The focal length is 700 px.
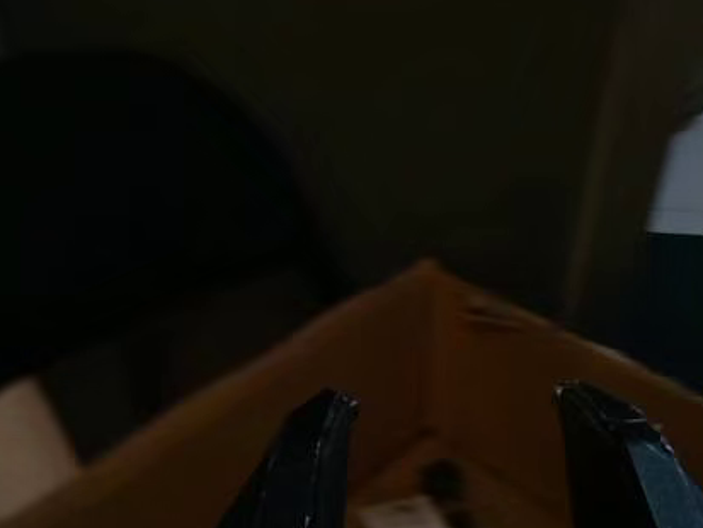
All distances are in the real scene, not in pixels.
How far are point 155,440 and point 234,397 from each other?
0.049 metres

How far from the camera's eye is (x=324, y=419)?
9.3 cm

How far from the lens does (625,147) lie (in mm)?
523

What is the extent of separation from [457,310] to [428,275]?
0.106 ft

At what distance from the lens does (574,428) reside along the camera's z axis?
0.320ft

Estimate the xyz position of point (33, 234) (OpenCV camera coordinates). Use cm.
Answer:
(-18.8, -1.7, 43.5)

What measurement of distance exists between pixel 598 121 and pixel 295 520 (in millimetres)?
500

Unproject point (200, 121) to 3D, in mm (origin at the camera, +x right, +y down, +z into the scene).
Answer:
(-107, -100, 518)

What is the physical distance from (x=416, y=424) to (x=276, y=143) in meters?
0.250

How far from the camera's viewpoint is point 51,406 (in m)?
0.690

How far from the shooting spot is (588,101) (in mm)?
510

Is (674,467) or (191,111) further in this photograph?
(191,111)

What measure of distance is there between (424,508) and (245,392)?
0.167 metres

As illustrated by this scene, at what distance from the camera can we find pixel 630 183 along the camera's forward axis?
53.7 cm

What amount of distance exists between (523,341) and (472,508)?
150 millimetres

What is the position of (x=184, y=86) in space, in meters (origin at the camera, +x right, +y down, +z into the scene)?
(-0.117, -0.125, 0.517)

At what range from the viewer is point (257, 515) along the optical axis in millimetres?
74

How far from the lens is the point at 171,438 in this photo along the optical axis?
37.4 cm

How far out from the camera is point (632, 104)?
505 millimetres
